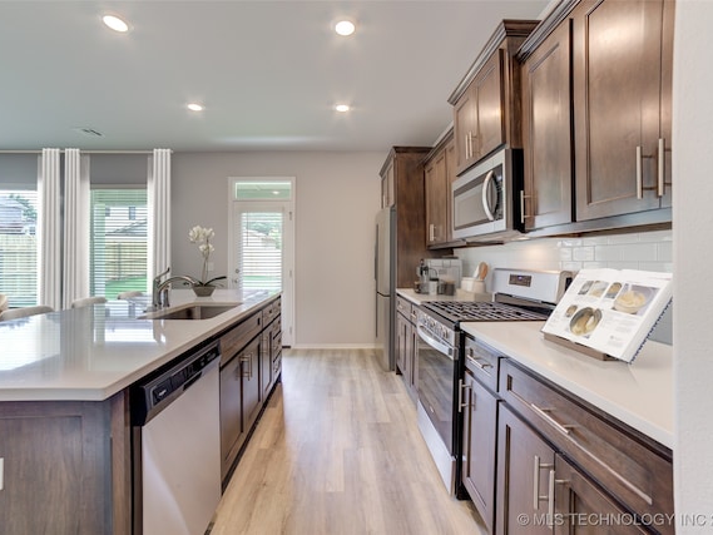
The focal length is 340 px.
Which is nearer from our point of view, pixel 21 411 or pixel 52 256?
pixel 21 411

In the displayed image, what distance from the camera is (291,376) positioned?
3.57 meters

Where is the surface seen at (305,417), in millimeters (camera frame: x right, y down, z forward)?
(-396, 1148, 2609)

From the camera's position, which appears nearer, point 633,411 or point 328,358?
point 633,411

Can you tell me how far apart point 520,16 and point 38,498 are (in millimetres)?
3064

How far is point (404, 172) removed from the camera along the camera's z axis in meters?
3.76

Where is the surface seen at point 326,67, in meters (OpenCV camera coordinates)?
(-0.24, -1.55, 2.65)

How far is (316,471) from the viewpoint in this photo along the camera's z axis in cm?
194

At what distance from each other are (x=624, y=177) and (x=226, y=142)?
4285 mm

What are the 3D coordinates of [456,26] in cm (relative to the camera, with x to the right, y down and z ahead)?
(64, -155, 223)

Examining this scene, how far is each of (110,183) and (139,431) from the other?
5.01 meters

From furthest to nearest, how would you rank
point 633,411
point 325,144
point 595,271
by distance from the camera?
1. point 325,144
2. point 595,271
3. point 633,411

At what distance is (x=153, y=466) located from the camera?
99 centimetres

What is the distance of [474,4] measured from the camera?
2035 millimetres

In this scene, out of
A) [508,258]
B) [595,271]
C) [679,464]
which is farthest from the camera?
[508,258]

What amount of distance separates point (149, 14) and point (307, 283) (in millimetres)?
3273

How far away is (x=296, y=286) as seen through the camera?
15.6 ft

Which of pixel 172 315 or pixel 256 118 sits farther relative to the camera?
pixel 256 118

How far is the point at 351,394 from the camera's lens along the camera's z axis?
3.09 meters

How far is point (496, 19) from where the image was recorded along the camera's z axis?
2.17 metres

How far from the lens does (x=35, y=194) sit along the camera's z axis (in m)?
4.70

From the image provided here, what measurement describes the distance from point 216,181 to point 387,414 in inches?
151

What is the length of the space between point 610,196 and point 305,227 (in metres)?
3.90
